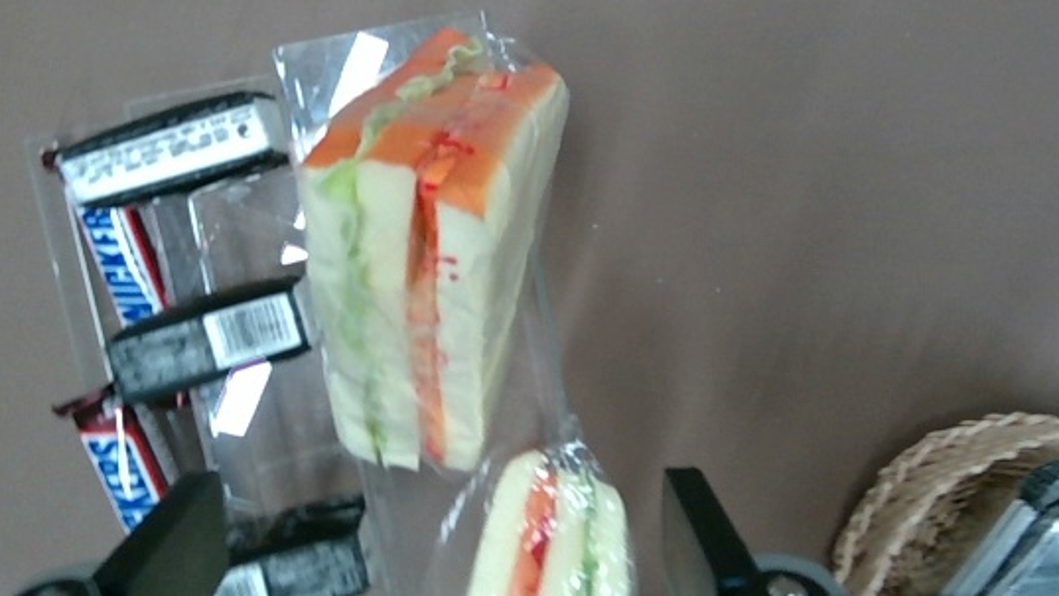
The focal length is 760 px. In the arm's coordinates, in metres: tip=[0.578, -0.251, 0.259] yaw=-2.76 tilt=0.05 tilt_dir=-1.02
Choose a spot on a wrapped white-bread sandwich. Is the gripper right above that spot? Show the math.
Wrapped white-bread sandwich: pixel (547, 583)
Going straight down, the gripper lands at: (466, 390)
Error right in the image ≈ 0.023 m
Error up in the image ≈ -0.071 m
Image right, in the arm's axes = (cos(yaw), sin(yaw)) = (cos(-2.76), sin(-2.76)) = (-0.928, -0.372)
Image up, in the arm's axes = (-sin(yaw), cos(yaw)) = (0.372, -0.928)
Move = error right * image right + error up * image up = 0.023 * (-0.928, -0.372) + (-0.071) * (0.372, -0.928) = (-0.048, 0.057) m
New position = tip + move = (0.578, -0.251) + (-0.048, 0.057) = (0.530, -0.194) m
Length of the move = sqrt((-0.048)^2 + 0.057^2) = 0.075 m
Lined up (within 0.02 m)? 0.075 >= 0.02, so no
